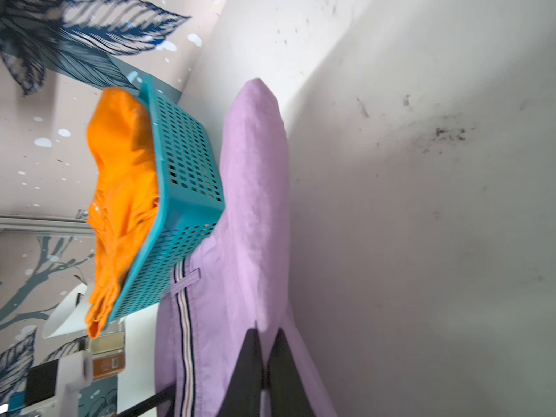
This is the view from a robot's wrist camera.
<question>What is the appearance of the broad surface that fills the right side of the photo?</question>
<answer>It is a plain, pale grey surface with several dark marks on it.</answer>
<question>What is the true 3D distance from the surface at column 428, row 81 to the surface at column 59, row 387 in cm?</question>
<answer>38.9 cm.</answer>
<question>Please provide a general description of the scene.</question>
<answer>A teal perforated basket holding orange fabric stands beside a lilac garment with a striped trim on a pale grey surface. The background includes a wall decorated with leaves and trees, and the view is tilted. Dark gripper fingers are visible at the bottom edge.</answer>
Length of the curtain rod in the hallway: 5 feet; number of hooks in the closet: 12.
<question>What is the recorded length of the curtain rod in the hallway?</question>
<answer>The recorded length of the curtain rod in the hallway is 5 feet.</answer>
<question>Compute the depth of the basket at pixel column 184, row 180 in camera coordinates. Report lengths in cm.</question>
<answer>27.2 cm.</answer>
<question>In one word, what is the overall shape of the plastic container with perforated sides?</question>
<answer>Rectangular</answer>
